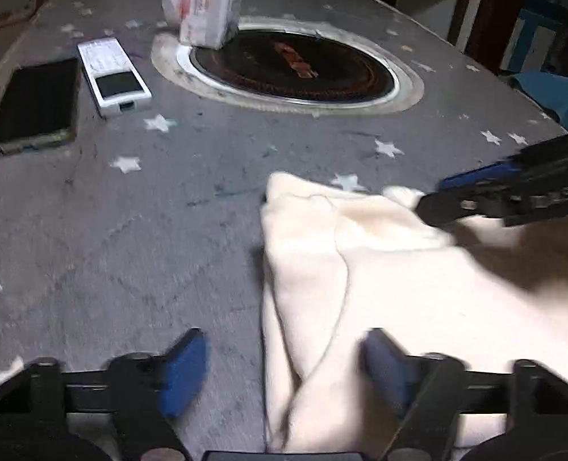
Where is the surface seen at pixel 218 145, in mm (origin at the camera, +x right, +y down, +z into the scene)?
(-47, -62, 301)

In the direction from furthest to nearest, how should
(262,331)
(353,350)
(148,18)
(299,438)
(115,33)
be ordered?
1. (148,18)
2. (115,33)
3. (262,331)
4. (353,350)
5. (299,438)

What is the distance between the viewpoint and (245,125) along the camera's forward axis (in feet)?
1.078

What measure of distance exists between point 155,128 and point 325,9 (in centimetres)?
51.4

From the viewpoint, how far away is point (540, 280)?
205mm

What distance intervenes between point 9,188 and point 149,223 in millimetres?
109

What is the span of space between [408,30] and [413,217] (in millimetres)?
562

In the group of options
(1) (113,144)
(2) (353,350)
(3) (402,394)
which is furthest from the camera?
(1) (113,144)

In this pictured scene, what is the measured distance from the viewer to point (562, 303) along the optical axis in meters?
0.196

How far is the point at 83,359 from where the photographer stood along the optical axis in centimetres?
16.6

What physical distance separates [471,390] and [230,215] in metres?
0.185

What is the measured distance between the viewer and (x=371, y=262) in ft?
0.662

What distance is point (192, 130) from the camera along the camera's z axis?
1.028 ft

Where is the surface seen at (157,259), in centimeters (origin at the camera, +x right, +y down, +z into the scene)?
(-6.6, 1.5, 21.5)

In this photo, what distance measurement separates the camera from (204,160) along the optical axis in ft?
0.939

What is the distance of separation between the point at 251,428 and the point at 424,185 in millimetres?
218

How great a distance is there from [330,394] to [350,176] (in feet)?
0.582

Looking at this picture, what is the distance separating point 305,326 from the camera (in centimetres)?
17.2

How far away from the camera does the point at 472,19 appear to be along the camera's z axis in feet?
7.147

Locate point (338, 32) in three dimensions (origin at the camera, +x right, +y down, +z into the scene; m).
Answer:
(0.079, -0.292, 0.574)

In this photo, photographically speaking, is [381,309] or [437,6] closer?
[381,309]

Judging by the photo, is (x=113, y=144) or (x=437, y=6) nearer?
(x=113, y=144)

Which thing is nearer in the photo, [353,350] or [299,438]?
[299,438]
